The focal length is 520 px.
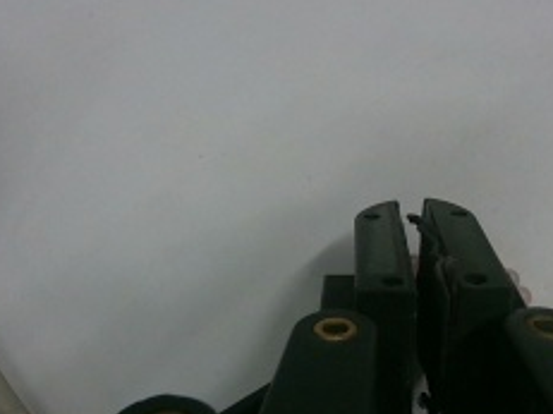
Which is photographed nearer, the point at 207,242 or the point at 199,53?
the point at 207,242

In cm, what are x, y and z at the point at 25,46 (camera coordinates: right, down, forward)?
(-7.3, -4.7, 17.0)

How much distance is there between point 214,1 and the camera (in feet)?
0.544

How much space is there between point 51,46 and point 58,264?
73 mm

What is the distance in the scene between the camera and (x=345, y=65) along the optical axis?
0.473ft

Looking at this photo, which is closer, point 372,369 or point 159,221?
point 372,369

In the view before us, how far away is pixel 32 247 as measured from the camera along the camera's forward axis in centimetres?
13.4

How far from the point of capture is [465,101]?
13.1cm

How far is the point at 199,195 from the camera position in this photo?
0.433 ft

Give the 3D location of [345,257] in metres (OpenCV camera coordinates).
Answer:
(0.016, 0.011, 0.117)

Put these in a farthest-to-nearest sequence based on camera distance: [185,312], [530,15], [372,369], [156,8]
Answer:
[156,8]
[530,15]
[185,312]
[372,369]

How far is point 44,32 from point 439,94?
120mm

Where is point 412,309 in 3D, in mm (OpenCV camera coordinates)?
(20, 15, 73)

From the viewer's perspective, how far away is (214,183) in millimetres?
133

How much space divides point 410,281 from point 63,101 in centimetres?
11.9

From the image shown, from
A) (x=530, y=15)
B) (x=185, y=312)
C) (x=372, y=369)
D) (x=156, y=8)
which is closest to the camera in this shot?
(x=372, y=369)

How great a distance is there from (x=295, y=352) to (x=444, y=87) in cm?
9.5

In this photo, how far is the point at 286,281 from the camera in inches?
4.59

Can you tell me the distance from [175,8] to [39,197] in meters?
0.070

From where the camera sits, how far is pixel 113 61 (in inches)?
6.31

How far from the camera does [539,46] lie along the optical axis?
0.136 metres

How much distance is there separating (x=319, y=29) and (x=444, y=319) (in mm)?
105

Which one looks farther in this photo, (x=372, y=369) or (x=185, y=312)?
(x=185, y=312)
